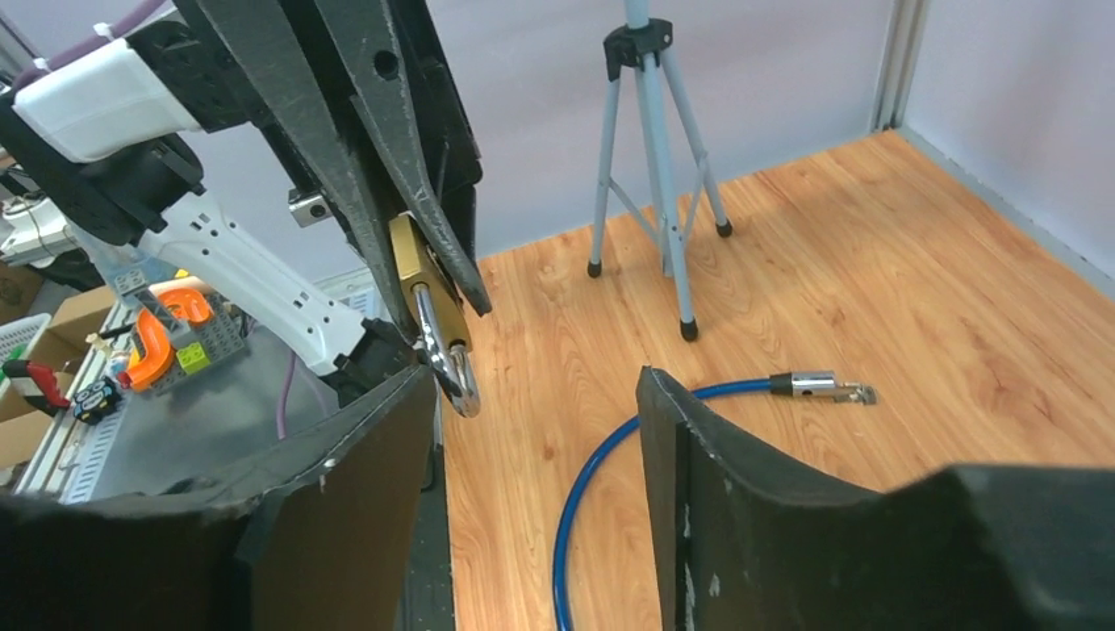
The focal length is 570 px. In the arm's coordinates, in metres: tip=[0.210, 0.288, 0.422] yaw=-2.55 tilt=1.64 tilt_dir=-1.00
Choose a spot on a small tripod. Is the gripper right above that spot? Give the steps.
Small tripod: pixel (637, 45)
Where the gripper would land: below the image
Gap right in the image ≈ 0.063 m
Gap up in the image ≈ 0.411 m
Image right, in the arm's axes = (cos(yaw), sin(yaw)) = (cos(-2.55), sin(-2.55)) = (-0.830, -0.558)
Image up, in the arm's axes = (-sin(yaw), cos(yaw)) = (0.558, -0.830)
Move = gap right × image right + gap up × image up = 0.063 × (-0.830, -0.558) + 0.411 × (0.558, -0.830) = (0.177, -0.376) m
Target = tip + move = (0.210, 0.288) + (0.177, -0.376) = (0.387, -0.088) m
Distance to move = √(0.177² + (-0.376)²) = 0.416 m
Lined up (within 0.02 m)? 0.416 ≥ 0.02, so no
